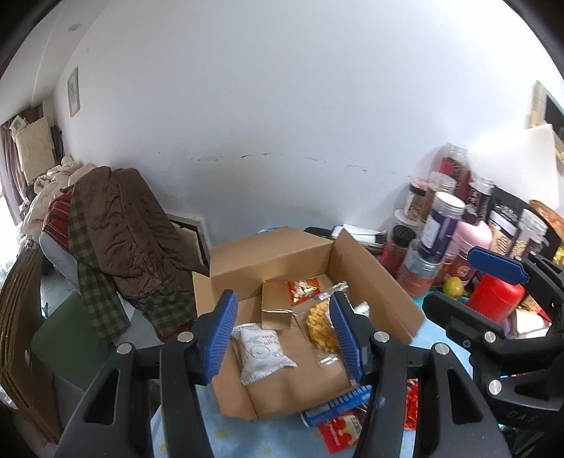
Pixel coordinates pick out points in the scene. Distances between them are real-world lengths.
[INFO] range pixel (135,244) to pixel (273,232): 18.2 inches
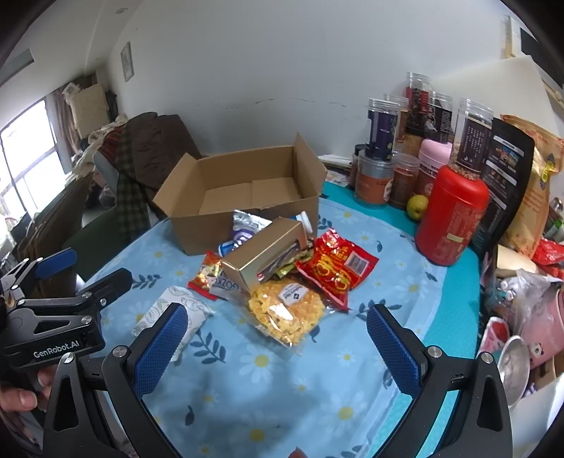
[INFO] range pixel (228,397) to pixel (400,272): 11.7 inches
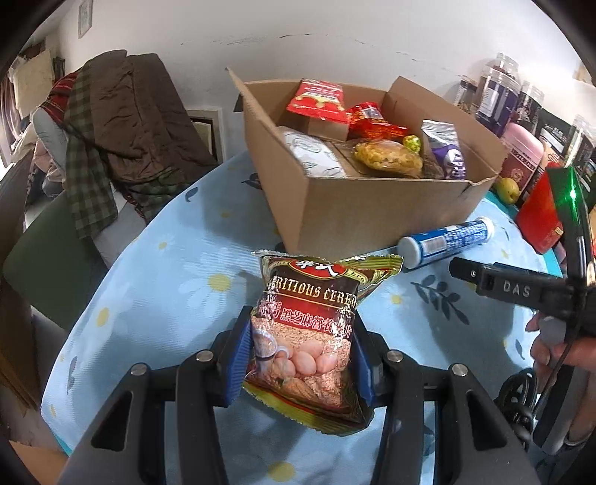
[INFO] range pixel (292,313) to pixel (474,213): 12.4 inches
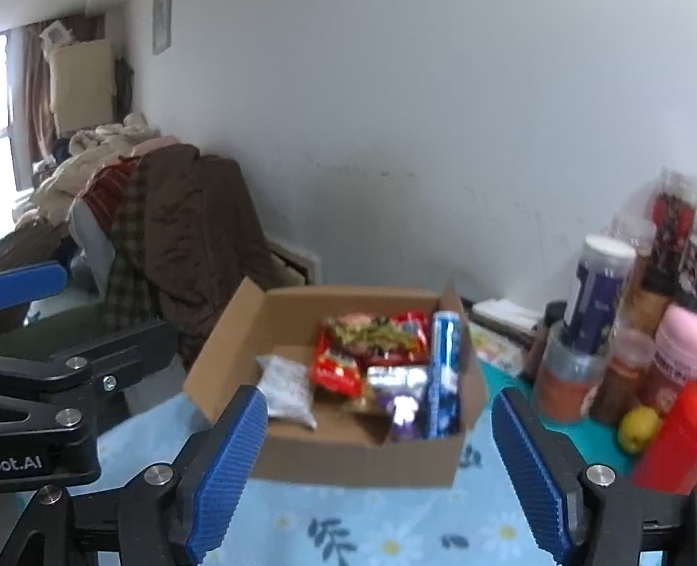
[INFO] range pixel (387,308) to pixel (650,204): 15.5 inches
